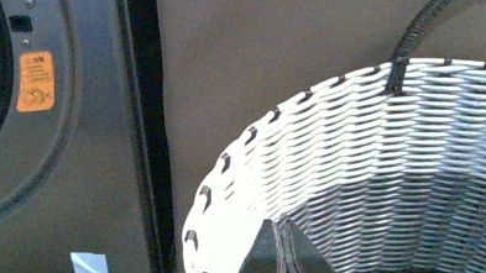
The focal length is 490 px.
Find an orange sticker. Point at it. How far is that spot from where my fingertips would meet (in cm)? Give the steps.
Where the fingertips would meet: pixel (265, 232), depth: about 10.0 cm
Orange sticker: pixel (37, 78), depth: about 45.2 cm
Forward = object depth - fingertip depth = 45.2 - 10.0 = 35.2 cm
Right of the fingertips: about -18.2 cm
Down from the fingertips: about -6.3 cm
Total distance = sqrt(forward^2 + right^2 + down^2) = sqrt(35.2^2 + (-18.2)^2 + (-6.3)^2) = 40.1 cm
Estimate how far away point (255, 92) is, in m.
0.466
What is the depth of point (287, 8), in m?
0.418
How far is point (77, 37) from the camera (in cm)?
42.7
